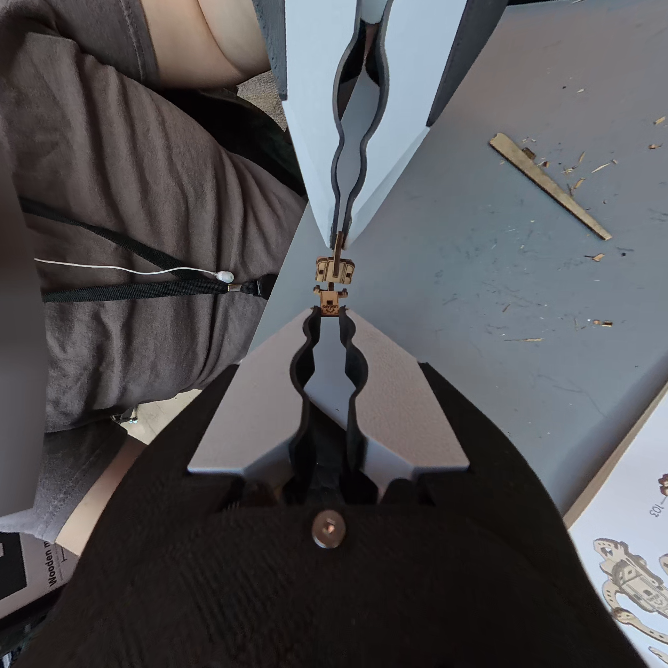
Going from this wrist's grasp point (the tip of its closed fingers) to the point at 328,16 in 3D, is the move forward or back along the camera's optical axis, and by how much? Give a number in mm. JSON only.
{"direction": "back", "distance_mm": 56}

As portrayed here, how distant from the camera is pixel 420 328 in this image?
0.204 metres

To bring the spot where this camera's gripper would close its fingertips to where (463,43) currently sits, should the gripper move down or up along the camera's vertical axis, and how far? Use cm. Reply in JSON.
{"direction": "up", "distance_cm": 9.1}

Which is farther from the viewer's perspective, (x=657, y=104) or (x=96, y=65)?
(x=96, y=65)

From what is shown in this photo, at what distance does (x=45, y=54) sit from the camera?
0.213m

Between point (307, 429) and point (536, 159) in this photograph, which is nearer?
point (307, 429)

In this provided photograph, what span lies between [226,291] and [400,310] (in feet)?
0.636

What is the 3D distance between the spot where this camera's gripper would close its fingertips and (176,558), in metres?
0.120

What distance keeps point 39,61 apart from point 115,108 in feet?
0.154

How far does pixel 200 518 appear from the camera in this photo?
0.055 meters

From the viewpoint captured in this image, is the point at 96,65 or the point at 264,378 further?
the point at 96,65

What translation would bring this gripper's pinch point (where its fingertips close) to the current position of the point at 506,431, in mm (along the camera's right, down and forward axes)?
(105, 72, 15)

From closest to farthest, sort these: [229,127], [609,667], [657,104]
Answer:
[609,667]
[657,104]
[229,127]

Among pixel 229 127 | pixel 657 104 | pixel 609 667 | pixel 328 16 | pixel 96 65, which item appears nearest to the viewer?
pixel 609 667

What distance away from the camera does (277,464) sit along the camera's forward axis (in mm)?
68

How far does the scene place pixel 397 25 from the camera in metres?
0.098

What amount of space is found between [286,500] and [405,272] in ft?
0.686

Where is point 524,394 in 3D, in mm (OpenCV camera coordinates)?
(112, 36, 165)

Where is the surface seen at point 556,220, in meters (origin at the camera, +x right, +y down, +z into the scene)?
(0.130, -0.066, 0.164)

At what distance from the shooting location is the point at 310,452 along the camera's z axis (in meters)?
0.224

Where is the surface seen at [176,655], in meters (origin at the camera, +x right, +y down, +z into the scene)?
(-0.021, 0.043, 0.038)

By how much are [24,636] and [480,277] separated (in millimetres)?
891

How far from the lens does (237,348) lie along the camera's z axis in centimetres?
34.9

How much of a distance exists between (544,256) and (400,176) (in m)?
0.121

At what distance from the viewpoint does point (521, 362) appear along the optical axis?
0.549 ft

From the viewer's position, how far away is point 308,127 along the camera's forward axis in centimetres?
11.6

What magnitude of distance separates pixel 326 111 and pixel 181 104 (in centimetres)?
44.9
